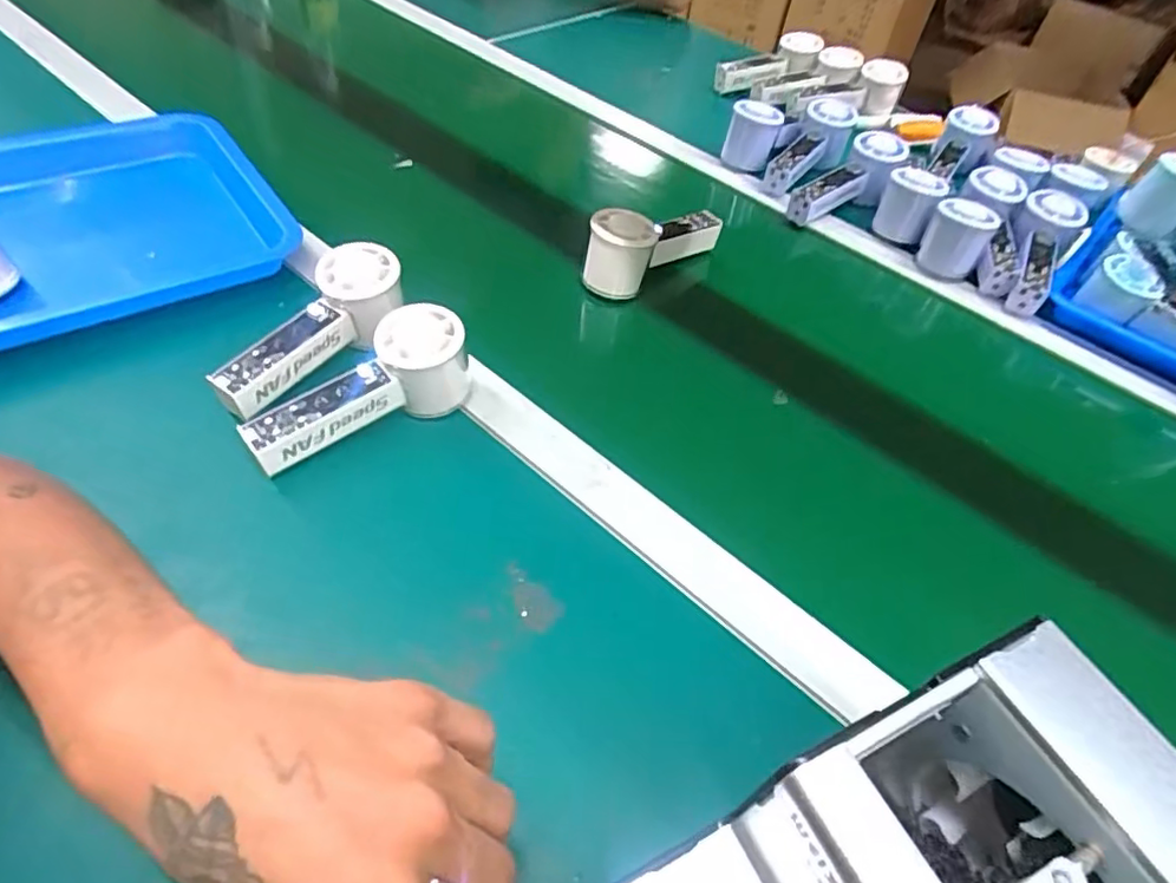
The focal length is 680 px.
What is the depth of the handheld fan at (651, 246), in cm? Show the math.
Edge pixels: (587, 243), (715, 246)
Real size ~ 11.3 cm
Size in pixels = sqrt((715 - 587)**2 + (246 - 243)**2) = 128 px
Distance from the camera = focal length * real size / size in pixels = 680 * 11.3 / 128 = 60.0 cm
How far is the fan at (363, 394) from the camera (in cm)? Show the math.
Edge pixels: (237, 428), (465, 346)
Real size ~ 15.8 cm
Size in pixels = sqrt((465 - 237)**2 + (428 - 346)**2) = 242 px
Distance from the camera = focal length * real size / size in pixels = 680 * 15.8 / 242 = 44.4 cm
